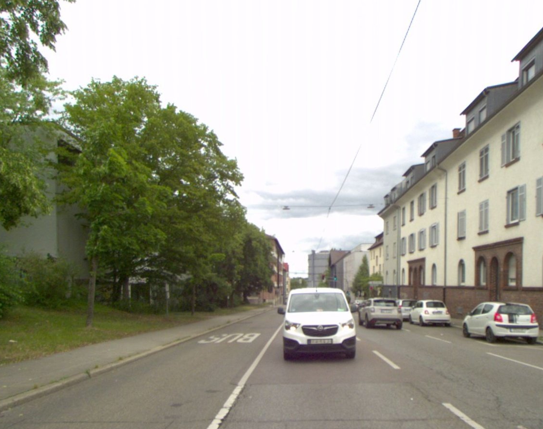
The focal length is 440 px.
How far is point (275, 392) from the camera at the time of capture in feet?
24.4

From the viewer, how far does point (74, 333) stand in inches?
585

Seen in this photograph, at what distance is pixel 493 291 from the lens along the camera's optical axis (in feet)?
76.2

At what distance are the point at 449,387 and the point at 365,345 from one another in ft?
22.2

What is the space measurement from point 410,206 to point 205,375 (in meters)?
37.6

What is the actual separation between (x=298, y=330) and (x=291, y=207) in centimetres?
2133

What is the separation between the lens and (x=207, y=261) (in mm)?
31271

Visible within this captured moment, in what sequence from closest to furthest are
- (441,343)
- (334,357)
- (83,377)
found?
1. (83,377)
2. (334,357)
3. (441,343)

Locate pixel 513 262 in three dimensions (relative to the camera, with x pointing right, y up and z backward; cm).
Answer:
(1238, -242, -2163)

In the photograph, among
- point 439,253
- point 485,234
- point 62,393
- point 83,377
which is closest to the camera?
point 62,393

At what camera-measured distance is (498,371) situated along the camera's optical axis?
30.3 ft

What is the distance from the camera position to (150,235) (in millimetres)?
17131

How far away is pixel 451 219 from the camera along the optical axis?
30982 mm

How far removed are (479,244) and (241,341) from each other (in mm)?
16819

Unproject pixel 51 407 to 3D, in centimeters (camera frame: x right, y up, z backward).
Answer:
(-348, -306, -675)

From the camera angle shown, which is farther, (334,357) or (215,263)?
(215,263)

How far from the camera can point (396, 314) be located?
1953 centimetres

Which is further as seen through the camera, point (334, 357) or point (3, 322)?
point (3, 322)

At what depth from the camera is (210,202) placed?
2247 cm

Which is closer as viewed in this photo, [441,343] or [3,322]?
[3,322]

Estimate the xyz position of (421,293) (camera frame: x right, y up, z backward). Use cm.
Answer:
(1335, -693, -3762)

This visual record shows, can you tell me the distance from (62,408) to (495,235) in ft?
75.4

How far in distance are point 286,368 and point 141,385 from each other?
331 centimetres
